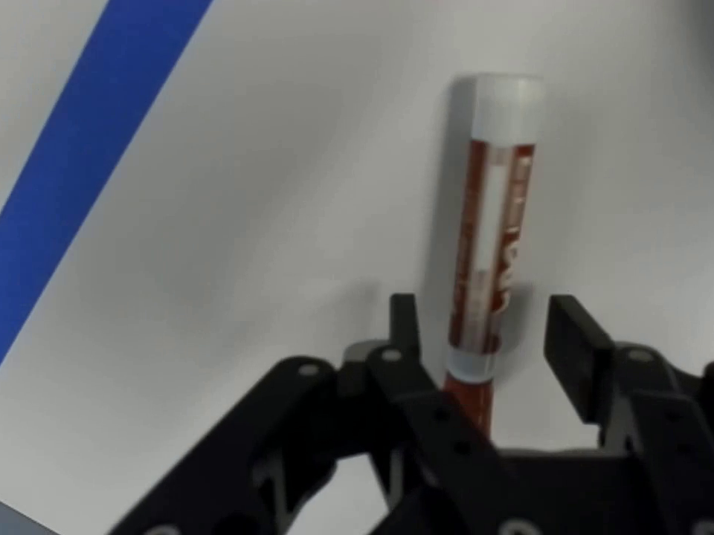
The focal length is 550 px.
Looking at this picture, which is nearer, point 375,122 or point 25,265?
point 375,122

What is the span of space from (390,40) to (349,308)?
88mm

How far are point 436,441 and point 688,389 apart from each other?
0.065 m

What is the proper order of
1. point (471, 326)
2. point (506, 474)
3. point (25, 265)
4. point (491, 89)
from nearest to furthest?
point (506, 474), point (491, 89), point (471, 326), point (25, 265)

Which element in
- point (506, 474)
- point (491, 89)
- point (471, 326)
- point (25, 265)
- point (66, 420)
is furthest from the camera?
point (66, 420)

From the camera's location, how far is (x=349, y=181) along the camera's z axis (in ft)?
0.579

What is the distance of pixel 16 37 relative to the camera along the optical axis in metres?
0.174

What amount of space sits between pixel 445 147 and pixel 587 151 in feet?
0.140

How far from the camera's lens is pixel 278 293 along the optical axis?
194 mm

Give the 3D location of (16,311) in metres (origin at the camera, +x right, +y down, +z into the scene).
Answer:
(-0.127, 0.017, 0.210)

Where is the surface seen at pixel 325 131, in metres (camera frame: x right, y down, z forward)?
(-0.010, -0.043, 0.172)

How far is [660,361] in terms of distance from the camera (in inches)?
4.78

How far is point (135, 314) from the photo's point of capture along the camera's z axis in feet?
0.670

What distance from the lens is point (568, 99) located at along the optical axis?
15.9cm

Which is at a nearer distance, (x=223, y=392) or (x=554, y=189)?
(x=554, y=189)

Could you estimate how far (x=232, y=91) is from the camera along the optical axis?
171mm

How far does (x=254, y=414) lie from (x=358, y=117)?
3.97 inches

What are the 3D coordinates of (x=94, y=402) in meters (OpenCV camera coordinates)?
(-0.104, 0.053, 0.220)

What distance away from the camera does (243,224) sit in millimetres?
186

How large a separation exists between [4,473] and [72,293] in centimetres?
9.7

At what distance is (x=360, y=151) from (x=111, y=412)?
0.145 m

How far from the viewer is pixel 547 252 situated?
6.92 inches

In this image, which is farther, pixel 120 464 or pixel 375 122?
pixel 120 464
